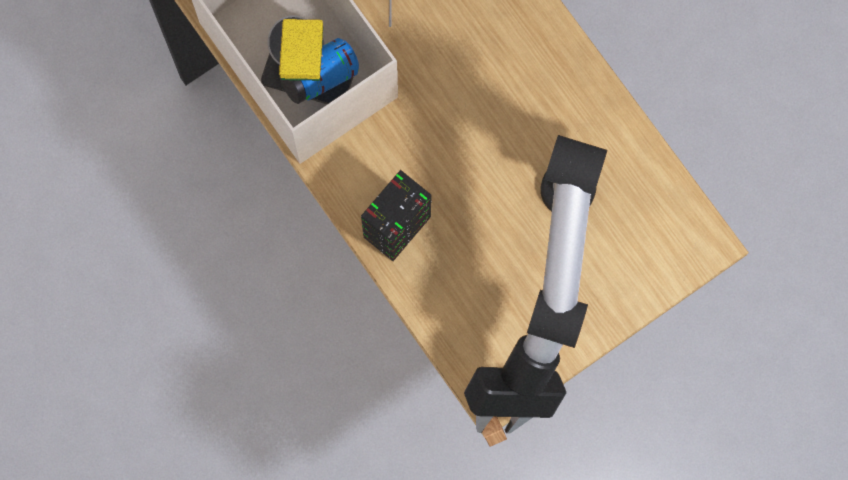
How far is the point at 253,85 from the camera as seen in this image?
137.20 inches

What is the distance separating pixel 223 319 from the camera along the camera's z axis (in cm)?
446.8

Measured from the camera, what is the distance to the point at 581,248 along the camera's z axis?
3.160 metres

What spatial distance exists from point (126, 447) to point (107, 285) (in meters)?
0.340

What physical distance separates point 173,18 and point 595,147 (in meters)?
1.295

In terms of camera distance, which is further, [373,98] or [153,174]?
[153,174]

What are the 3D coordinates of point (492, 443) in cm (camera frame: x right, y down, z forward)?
(10.7, 31.8, 337.6)

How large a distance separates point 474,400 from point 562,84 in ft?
2.071

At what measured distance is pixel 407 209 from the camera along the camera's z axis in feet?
11.167

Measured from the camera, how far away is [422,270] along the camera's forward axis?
3566 millimetres

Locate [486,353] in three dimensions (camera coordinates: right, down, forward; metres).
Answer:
(0.103, 0.186, 3.539)

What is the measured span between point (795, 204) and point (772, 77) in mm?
278

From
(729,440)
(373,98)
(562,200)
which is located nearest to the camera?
(562,200)

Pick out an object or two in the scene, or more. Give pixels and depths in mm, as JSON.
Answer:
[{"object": "cube", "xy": [494, 432], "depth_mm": 3359}, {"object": "sponge", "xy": [301, 49], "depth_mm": 3450}]

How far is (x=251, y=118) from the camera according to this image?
455.2 cm

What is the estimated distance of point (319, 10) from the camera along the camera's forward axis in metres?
3.649

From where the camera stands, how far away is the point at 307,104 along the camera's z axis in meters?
3.617

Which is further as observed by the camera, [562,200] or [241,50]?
[241,50]
